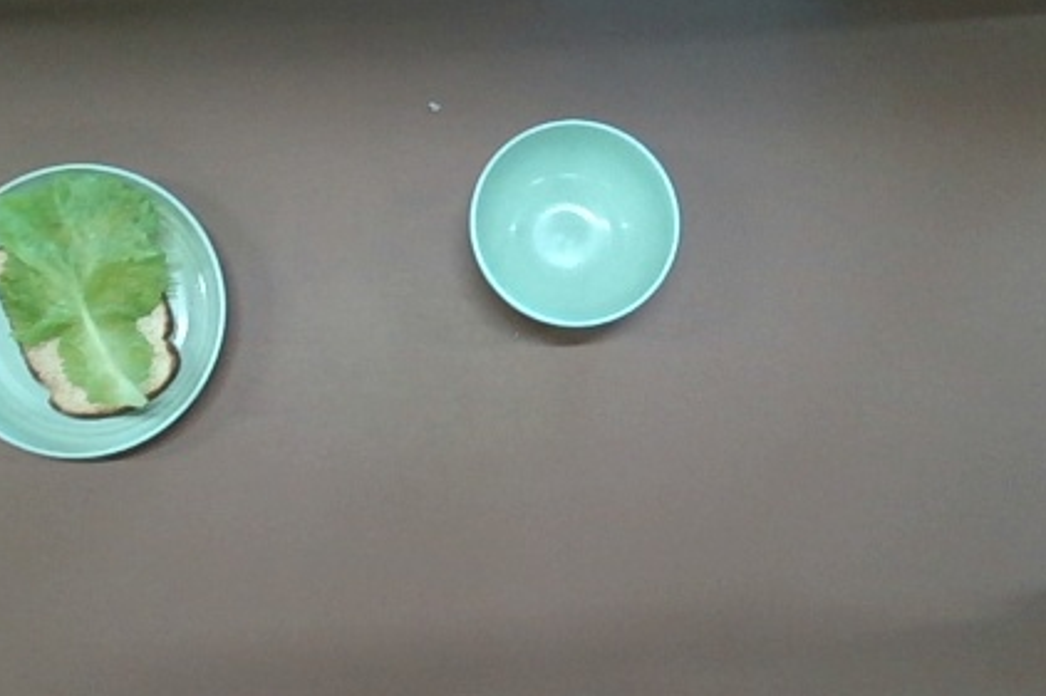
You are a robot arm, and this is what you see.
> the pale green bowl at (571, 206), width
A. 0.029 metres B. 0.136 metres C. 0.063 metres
B. 0.136 metres
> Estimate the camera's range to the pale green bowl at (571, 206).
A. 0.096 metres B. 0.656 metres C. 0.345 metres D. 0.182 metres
B. 0.656 metres
